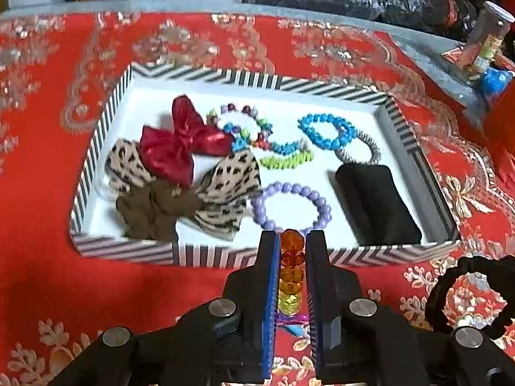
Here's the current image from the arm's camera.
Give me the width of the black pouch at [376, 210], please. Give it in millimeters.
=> 51 mm
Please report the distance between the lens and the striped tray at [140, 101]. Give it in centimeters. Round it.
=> 36 cm
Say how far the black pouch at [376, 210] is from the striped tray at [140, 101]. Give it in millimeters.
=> 280 mm
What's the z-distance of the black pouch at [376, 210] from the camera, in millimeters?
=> 299 mm
